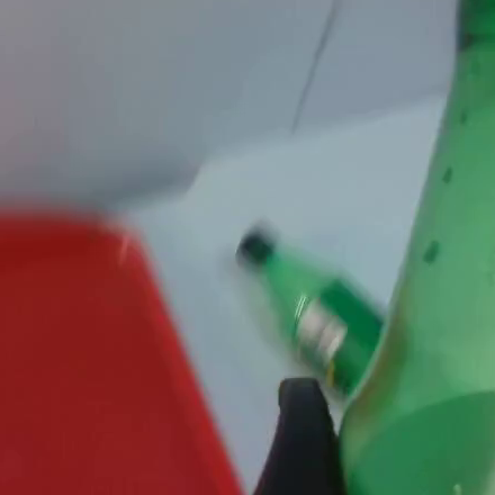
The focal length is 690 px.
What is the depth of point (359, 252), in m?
0.620
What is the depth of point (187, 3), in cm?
53.7
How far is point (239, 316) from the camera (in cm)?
54.1
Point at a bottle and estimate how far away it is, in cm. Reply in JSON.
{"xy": [326, 317], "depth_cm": 49.0}
